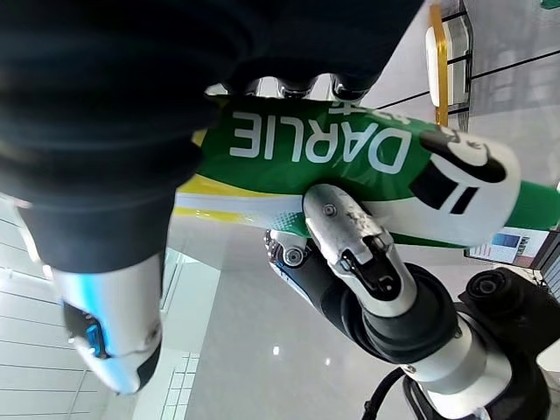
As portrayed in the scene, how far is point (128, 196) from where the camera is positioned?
64 mm

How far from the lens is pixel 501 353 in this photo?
18.8 centimetres

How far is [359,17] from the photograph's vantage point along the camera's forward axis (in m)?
0.075

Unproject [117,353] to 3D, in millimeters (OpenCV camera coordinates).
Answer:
(-51, 45, 95)

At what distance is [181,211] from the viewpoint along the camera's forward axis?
0.421 feet

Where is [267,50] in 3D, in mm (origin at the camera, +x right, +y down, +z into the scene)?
(0, -50, 80)

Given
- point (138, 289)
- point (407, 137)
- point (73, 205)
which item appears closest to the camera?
point (73, 205)

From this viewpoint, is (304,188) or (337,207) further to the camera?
(304,188)

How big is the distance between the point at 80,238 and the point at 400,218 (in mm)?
108

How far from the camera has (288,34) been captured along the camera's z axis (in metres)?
0.076

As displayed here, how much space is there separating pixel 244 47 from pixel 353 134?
0.219 ft

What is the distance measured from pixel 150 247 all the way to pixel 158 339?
60 mm

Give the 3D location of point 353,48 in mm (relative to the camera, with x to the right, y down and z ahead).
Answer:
(26, -53, 84)

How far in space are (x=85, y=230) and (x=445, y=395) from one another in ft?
0.730

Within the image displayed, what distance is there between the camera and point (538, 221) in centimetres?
13.4

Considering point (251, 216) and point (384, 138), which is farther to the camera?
point (251, 216)

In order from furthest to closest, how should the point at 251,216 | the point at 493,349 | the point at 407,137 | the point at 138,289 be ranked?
the point at 493,349, the point at 251,216, the point at 407,137, the point at 138,289

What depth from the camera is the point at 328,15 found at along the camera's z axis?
0.073 metres

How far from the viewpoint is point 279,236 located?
18.8 centimetres

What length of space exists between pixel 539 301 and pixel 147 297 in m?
0.265

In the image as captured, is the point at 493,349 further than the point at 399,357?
Yes

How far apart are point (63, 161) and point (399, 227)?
0.366ft

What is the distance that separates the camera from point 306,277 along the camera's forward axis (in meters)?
0.191
